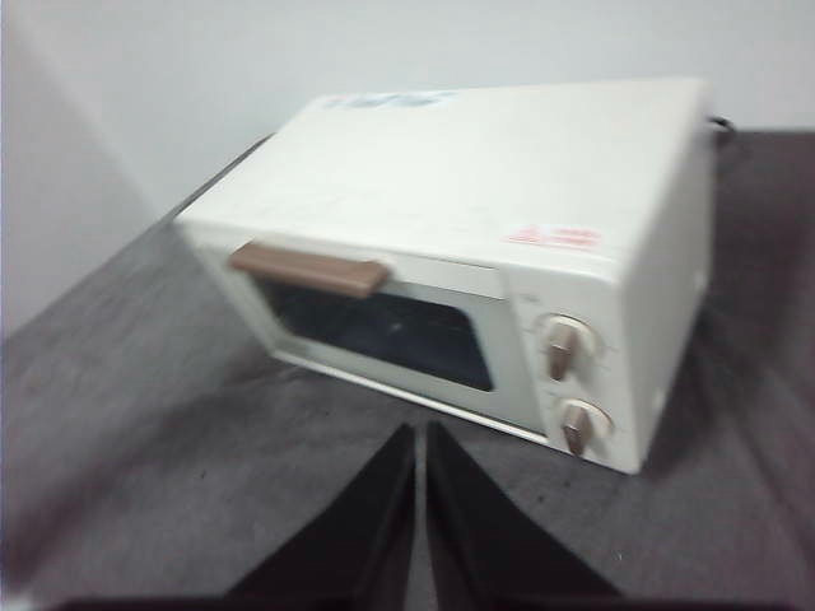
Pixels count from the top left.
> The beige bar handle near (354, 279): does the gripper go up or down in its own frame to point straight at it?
Down
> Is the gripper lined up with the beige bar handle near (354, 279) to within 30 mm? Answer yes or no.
No
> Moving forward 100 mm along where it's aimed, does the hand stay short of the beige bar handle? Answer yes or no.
Yes
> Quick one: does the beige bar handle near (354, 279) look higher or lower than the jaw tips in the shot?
Higher
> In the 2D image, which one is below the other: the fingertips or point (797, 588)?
Point (797, 588)
